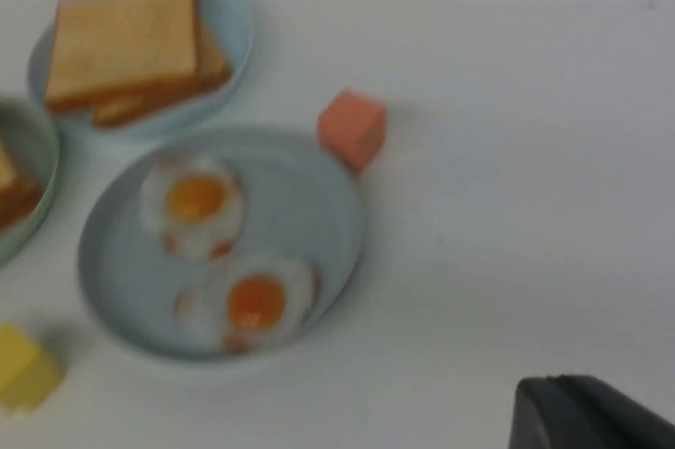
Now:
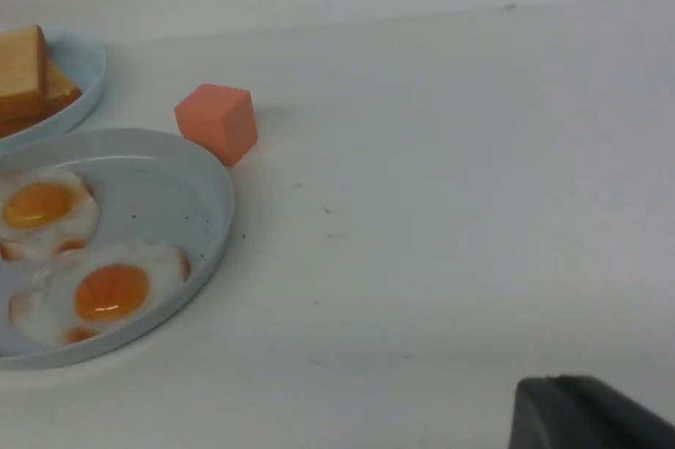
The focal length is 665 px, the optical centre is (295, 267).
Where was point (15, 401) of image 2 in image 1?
[181, 387]
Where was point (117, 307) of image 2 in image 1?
[260, 317]
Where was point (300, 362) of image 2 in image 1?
[405, 394]
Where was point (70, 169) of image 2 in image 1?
[222, 160]
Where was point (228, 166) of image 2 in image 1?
[357, 173]
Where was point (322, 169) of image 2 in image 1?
[444, 190]
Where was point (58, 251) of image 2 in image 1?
[212, 251]
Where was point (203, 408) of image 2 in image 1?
[325, 421]
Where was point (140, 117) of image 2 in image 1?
[281, 98]
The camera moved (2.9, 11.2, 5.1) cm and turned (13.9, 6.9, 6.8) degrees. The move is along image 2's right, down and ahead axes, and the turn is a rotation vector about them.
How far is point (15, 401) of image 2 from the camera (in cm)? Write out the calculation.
Same point in image 1: (181, 387)
Lens distortion: small
Corrected for the turn = (181, 387) rotated by (-13.9, -6.9, -6.8) degrees = (110, 591)
Disparity in y = 591 - 401 = 190 px
Pixels from centre = 591 - 267 = 324 px
Depth = (focal length * move down - pixels from centre * move ahead) / disparity = (665 * 11.2 - 324 * 5.1) / 190 = (7448 - 1652.4) / 190 = 5795.6 / 190 = 30.5 cm
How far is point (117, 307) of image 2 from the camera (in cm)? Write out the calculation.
Same point in image 1: (260, 317)
Lens distortion: small
Corrected for the turn = (260, 317) rotated by (-13.9, -6.9, -6.8) degrees = (191, 496)
Disparity in y = 496 - 307 = 189 px
Pixels from centre = 496 - 267 = 229 px
Depth = (focal length * move down - pixels from centre * move ahead) / disparity = (665 * 11.2 - 229 * 5.1) / 189 = (7448 - 1167.9) / 189 = 6280.1 / 189 = 33.2 cm
